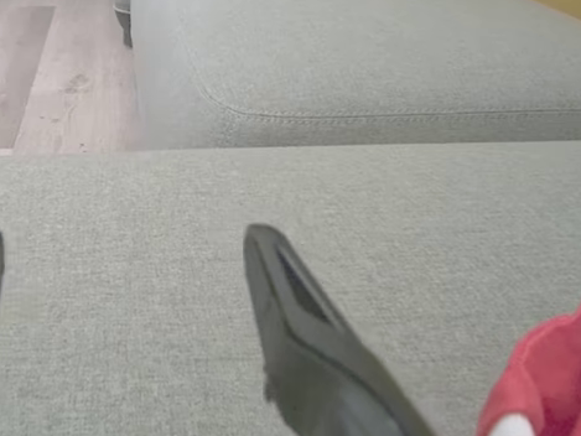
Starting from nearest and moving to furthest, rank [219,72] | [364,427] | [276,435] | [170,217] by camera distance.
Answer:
[364,427] → [276,435] → [170,217] → [219,72]

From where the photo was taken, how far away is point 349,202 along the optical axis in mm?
349

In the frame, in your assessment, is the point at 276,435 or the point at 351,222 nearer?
the point at 276,435

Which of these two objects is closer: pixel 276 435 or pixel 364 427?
pixel 364 427

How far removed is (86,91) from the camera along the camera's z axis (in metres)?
1.421

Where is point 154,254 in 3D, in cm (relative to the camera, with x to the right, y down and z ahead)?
(-6.4, 1.8, 28.4)

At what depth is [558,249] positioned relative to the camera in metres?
0.325

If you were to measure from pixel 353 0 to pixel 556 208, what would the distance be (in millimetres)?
526

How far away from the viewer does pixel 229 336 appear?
243mm

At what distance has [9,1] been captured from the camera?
2.093 metres

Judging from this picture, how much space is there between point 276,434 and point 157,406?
0.041 metres

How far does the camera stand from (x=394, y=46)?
0.678 meters

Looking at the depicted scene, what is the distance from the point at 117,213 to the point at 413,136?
14.04 inches

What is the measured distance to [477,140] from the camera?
0.624m

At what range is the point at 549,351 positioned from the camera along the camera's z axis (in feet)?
0.538

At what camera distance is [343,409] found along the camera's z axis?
0.078 meters

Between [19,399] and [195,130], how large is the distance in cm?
43.7

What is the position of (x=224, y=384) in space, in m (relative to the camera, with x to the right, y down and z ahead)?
(-0.024, 0.061, 0.224)

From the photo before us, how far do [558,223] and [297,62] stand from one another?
349 mm

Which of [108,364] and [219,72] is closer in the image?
[108,364]

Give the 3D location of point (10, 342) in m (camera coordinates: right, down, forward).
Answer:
(-0.109, 0.050, 0.224)

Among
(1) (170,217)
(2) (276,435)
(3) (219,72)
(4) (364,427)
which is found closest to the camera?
(4) (364,427)

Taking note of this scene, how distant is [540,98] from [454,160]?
0.864 ft
